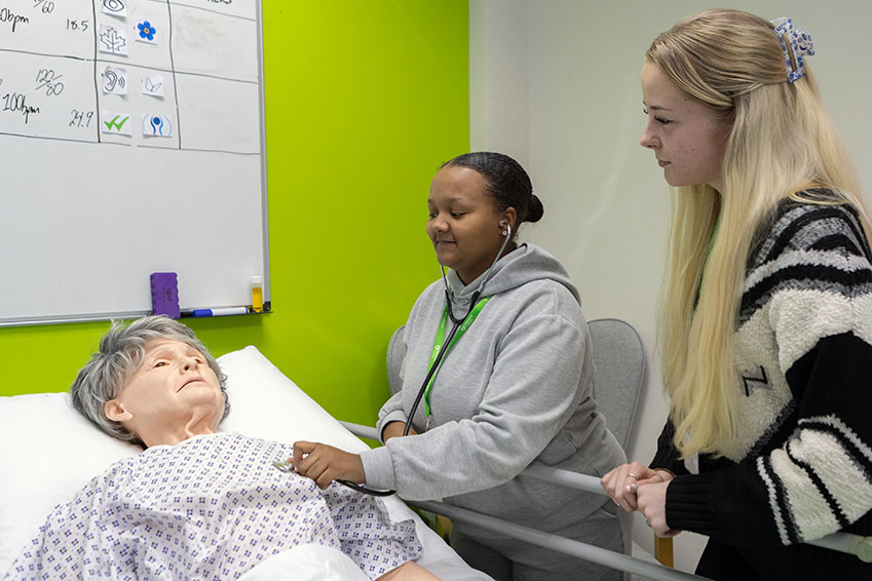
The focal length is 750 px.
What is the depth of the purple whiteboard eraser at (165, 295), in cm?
205.5
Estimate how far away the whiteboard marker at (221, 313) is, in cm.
217.0
